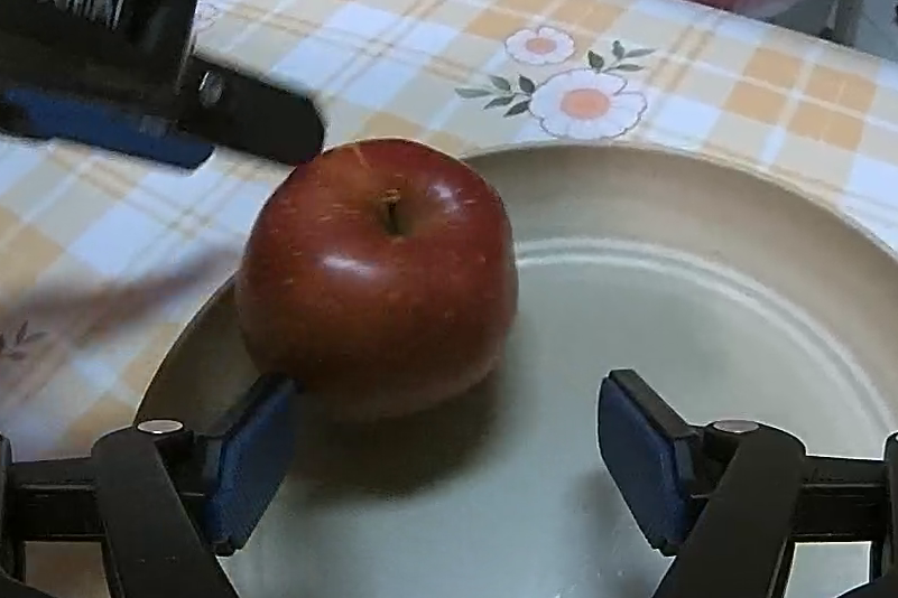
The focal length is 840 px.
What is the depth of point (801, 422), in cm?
18.4
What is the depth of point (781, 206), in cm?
21.1
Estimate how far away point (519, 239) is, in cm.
22.9
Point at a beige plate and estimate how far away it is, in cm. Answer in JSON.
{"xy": [823, 306], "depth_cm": 19.9}
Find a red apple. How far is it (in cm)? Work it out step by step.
Location: (380, 278)
Edge pixels: (236, 305), (515, 255)
Size in pixels = sqrt((515 - 236)^2 + (305 - 255)^2) = 283 px
Physical size ≈ 5.1 cm
Distance = focal length * physical size / size in pixels = 840 * 5.1 / 283 = 15.1 cm
